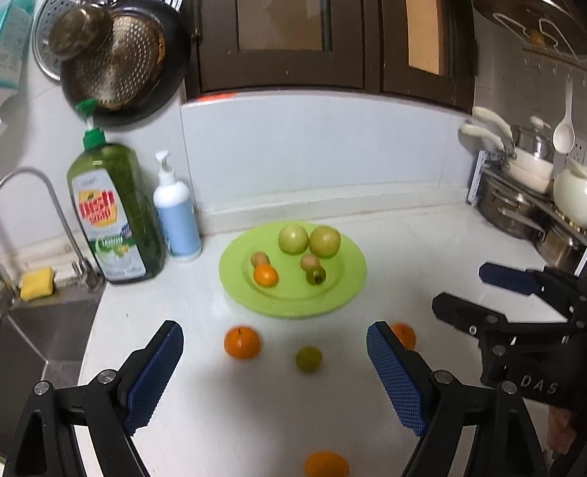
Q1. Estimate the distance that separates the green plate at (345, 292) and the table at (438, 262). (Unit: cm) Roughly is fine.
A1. 21 cm

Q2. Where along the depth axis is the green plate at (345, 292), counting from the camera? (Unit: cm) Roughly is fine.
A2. 34 cm

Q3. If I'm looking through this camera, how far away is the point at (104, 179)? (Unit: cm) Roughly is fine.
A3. 27 cm

